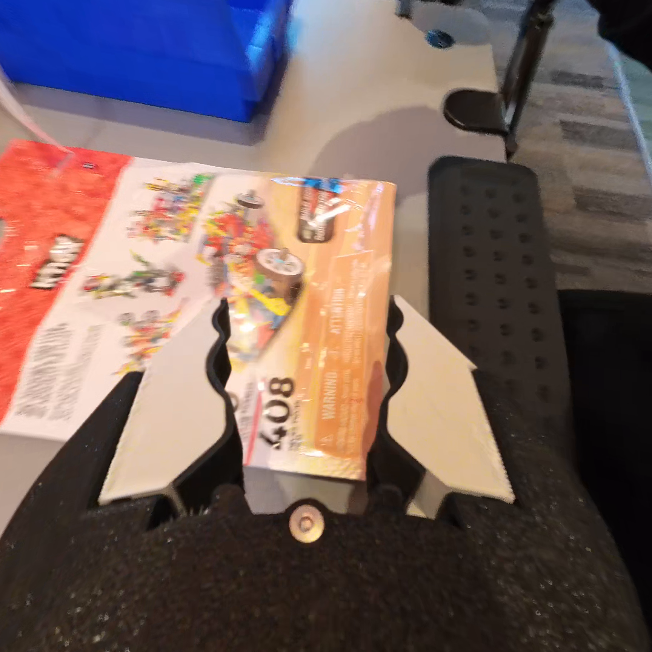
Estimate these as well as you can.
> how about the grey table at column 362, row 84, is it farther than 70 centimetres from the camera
No.
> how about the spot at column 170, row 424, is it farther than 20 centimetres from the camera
No.
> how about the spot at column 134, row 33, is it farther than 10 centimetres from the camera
Yes.
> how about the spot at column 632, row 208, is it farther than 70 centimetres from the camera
Yes.
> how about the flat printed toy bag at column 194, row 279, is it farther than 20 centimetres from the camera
Yes.
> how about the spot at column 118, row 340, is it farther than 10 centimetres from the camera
Yes.
